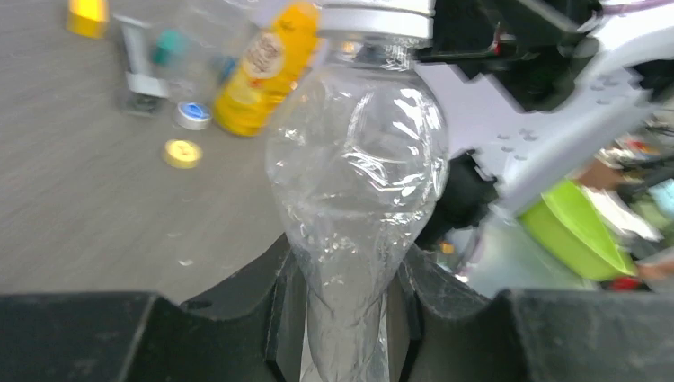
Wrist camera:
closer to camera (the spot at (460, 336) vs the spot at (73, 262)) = spot at (460, 336)
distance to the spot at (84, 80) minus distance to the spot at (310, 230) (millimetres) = 307
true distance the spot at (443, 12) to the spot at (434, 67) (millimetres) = 596
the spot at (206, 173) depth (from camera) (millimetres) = 424
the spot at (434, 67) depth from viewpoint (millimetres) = 734
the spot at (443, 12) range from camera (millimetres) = 176
